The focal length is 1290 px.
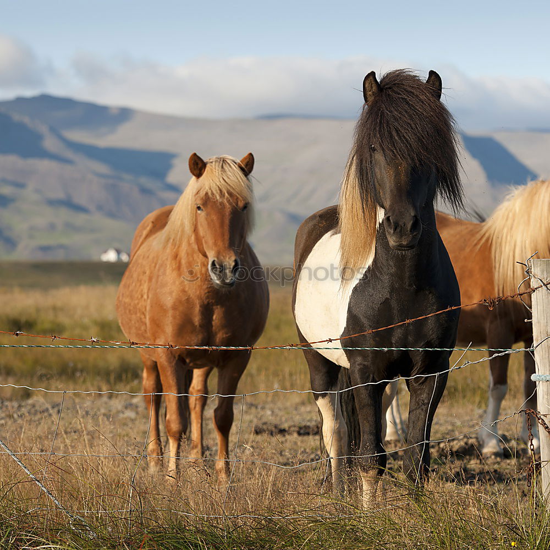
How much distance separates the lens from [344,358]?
8.15 metres

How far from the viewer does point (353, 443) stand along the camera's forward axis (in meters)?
9.23

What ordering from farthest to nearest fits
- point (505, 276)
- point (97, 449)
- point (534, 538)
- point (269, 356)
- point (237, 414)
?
point (269, 356) > point (237, 414) > point (505, 276) > point (97, 449) > point (534, 538)

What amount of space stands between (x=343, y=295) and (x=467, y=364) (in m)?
1.09

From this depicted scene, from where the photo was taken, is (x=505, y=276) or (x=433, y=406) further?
(x=505, y=276)

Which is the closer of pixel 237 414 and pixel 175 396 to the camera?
pixel 175 396

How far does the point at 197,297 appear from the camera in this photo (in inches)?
412

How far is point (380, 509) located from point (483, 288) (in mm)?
7887

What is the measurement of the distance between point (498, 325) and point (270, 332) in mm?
14610

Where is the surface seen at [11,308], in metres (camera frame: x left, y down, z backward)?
(6.56, 0.83, -32.25)

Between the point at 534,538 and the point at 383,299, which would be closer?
the point at 534,538

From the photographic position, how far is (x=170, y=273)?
1090 centimetres

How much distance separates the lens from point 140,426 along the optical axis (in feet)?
48.5

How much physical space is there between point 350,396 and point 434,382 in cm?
259

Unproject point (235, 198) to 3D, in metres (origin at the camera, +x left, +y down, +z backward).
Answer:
(0.32, -0.62, -10.45)

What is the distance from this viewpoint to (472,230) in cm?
1501

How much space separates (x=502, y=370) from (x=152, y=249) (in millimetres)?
3819

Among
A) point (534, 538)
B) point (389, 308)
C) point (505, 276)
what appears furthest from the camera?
point (505, 276)

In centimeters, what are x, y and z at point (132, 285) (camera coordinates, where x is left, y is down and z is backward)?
(140, 10, -1274)

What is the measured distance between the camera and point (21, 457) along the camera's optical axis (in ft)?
28.0

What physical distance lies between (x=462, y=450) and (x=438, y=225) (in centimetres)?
394

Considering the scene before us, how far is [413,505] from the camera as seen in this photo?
20.7 feet

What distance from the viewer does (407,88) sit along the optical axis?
733 centimetres
